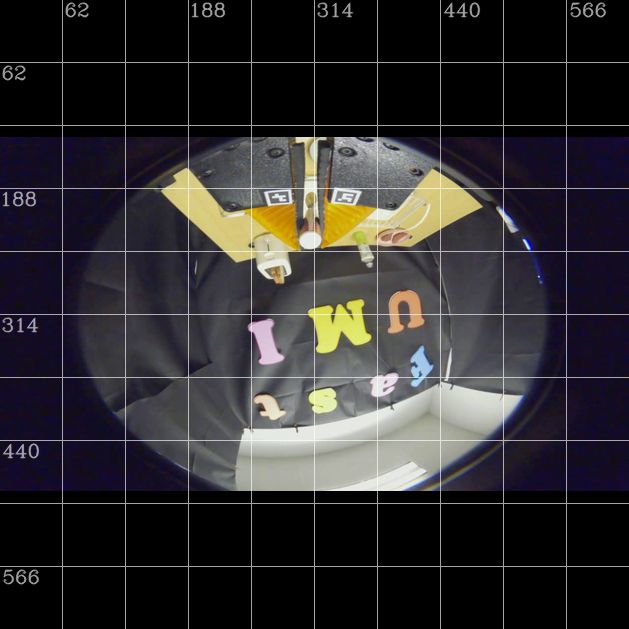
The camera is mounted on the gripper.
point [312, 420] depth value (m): 0.93
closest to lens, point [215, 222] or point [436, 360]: point [215, 222]
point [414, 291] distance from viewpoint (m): 0.92
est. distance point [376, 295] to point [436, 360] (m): 0.87
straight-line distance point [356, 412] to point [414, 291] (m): 1.12
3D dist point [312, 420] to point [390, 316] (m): 1.06
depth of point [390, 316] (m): 0.94
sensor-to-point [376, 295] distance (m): 0.93
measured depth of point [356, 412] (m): 0.94
